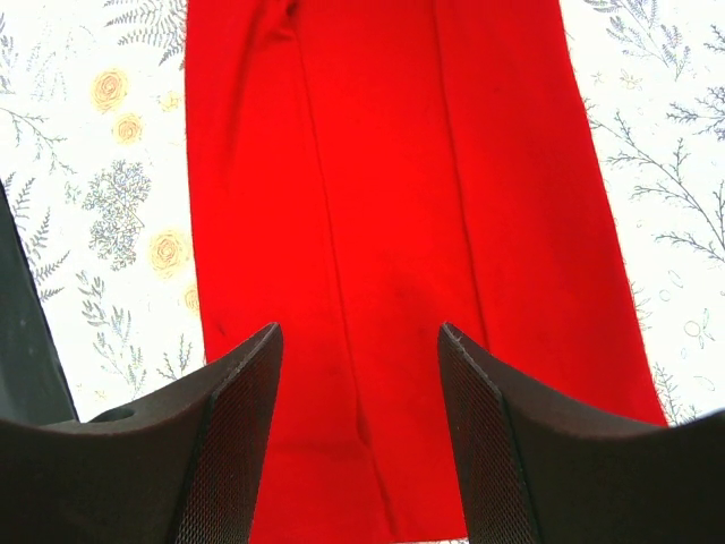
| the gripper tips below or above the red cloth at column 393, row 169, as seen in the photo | Below. |
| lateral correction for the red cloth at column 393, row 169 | Right: 2.0 cm. |
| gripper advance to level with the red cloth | 15.2 cm. |
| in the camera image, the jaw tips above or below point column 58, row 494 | Above. |
